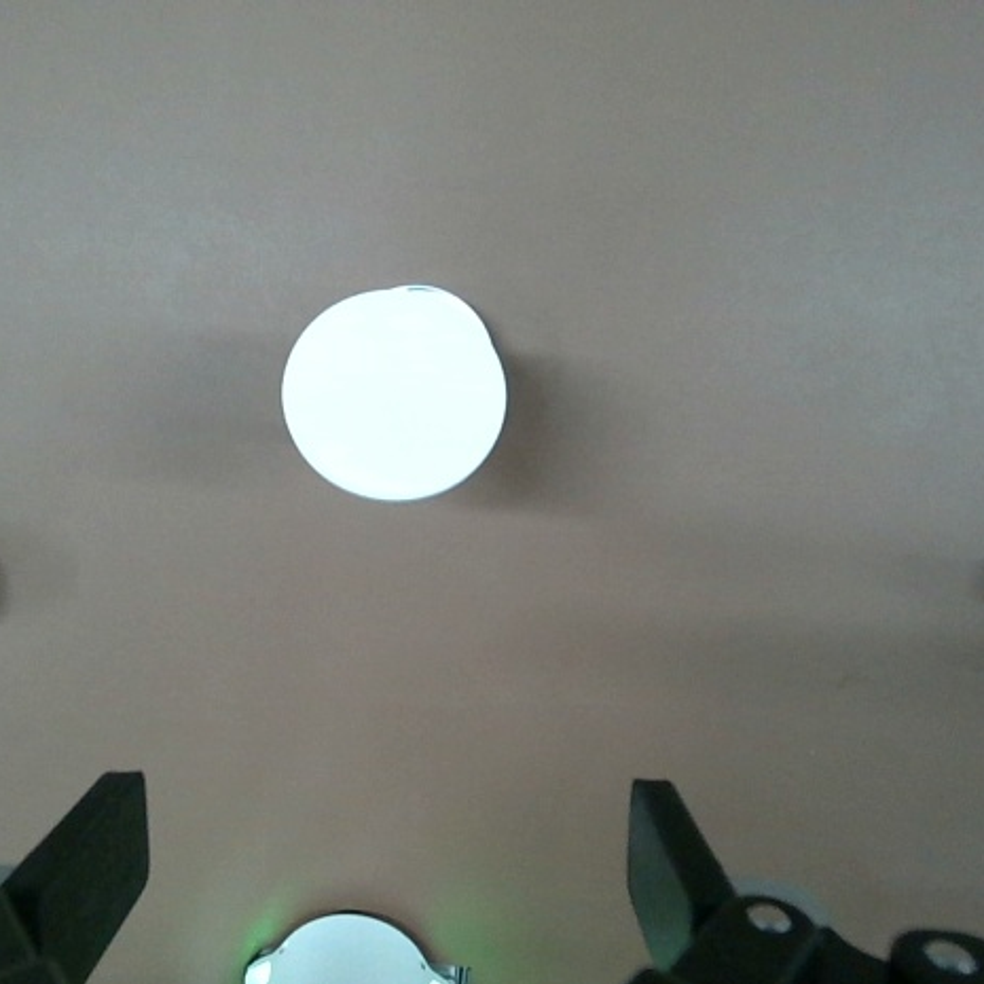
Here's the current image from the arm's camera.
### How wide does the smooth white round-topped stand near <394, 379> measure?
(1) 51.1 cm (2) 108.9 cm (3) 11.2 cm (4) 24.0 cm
3

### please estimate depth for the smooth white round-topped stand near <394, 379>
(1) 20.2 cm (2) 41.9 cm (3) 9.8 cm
2

